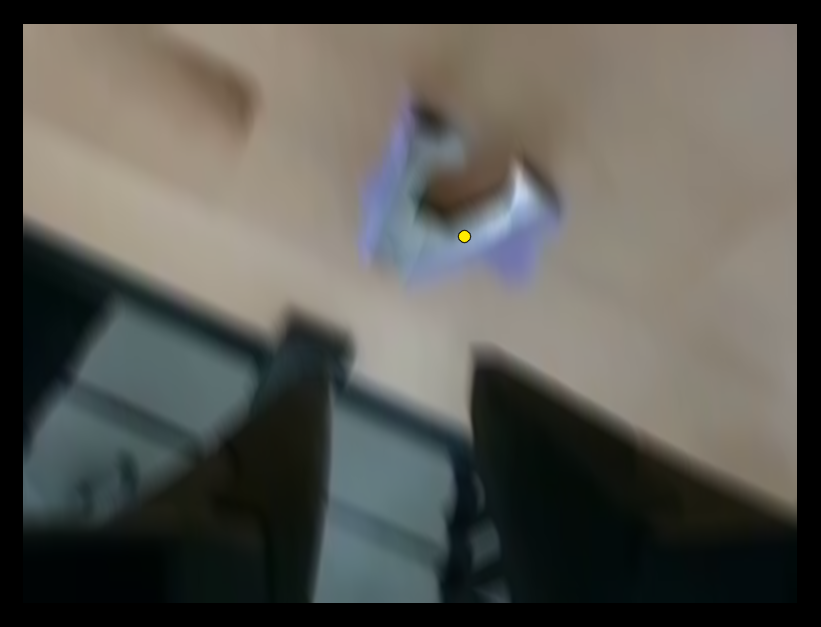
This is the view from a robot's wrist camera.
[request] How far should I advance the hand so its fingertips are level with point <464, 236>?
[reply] 6.4 centimetres forward.
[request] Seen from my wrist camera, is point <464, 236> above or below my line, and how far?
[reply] A correction of 0.5 centimetres up.
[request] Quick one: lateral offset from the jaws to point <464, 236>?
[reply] About 2.2 centimetres to the right.
